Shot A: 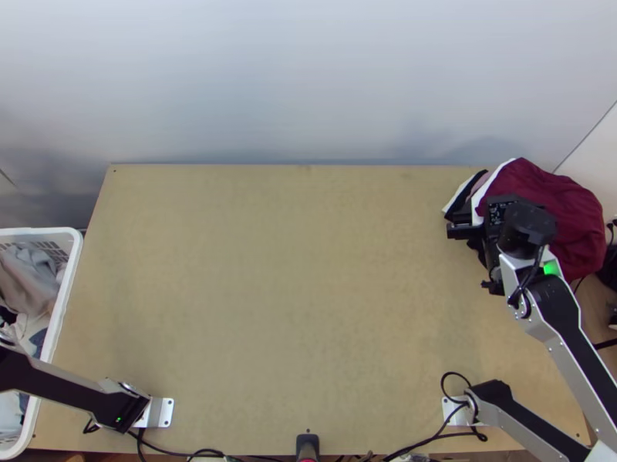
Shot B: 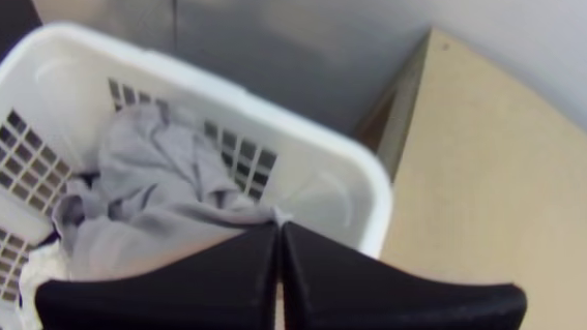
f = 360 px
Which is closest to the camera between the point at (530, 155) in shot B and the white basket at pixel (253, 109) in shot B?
the white basket at pixel (253, 109) in shot B
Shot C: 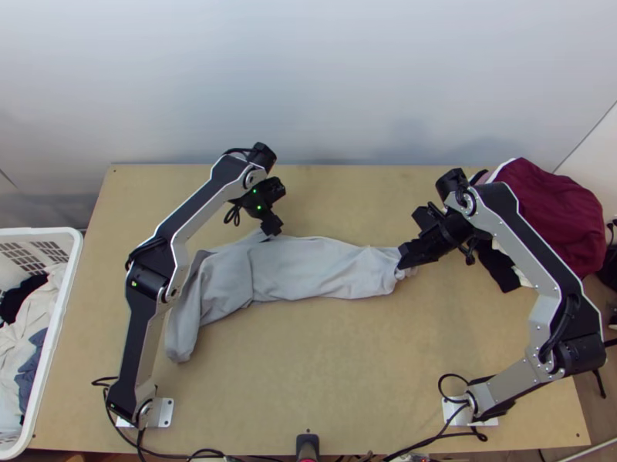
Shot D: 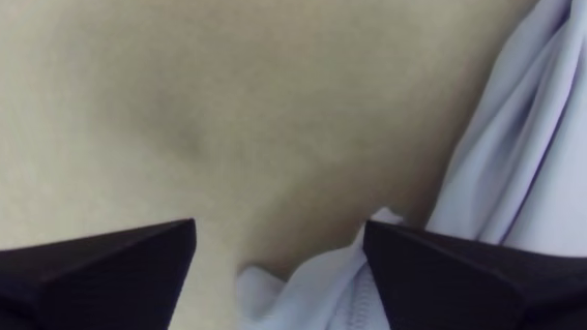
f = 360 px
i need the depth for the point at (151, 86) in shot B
about 320 millimetres
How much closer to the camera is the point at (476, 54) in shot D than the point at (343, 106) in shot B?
514 millimetres
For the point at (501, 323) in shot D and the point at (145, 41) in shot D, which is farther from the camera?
the point at (145, 41) in shot D
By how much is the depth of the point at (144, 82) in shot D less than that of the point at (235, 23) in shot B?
438 millimetres
